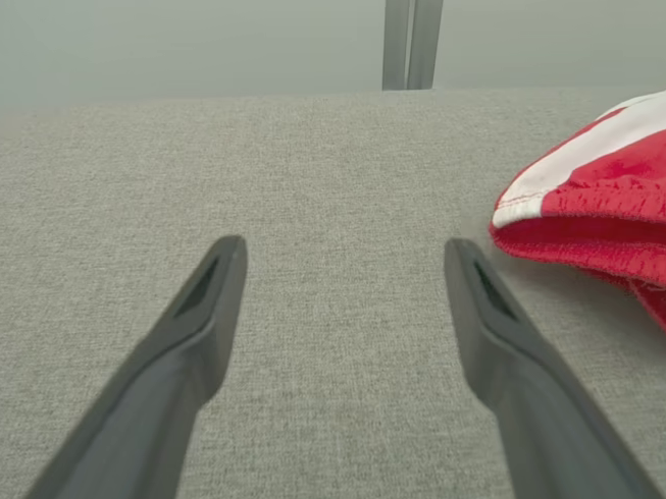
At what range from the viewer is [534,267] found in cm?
23.5

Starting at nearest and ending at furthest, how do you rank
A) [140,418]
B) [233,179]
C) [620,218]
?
[140,418] < [620,218] < [233,179]

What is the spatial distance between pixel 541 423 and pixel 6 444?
18.8 centimetres

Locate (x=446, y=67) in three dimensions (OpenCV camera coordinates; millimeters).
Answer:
(164, -265, 710)

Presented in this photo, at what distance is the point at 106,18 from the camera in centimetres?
63.3

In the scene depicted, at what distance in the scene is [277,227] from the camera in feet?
0.855

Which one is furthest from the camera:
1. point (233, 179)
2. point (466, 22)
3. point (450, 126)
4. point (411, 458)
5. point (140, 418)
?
point (466, 22)

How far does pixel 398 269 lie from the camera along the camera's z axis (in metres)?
0.236

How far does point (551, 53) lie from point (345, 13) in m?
0.306

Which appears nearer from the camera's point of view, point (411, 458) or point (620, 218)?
point (411, 458)

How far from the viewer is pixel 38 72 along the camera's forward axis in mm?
672

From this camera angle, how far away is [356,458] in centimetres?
17.4

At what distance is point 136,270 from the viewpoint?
24.0cm

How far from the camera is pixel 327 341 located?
0.680 feet

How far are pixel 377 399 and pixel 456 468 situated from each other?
36mm

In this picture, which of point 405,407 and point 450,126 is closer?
point 405,407

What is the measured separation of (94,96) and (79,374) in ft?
2.042

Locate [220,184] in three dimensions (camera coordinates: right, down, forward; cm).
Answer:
(-6.6, -3.9, 29.2)

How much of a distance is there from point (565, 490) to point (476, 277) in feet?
0.136

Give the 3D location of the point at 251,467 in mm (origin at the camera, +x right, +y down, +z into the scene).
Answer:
(-28, 74, 172)

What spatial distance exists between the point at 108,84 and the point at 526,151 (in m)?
0.607

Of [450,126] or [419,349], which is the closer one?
[419,349]

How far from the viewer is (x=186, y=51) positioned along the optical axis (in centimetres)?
66.8
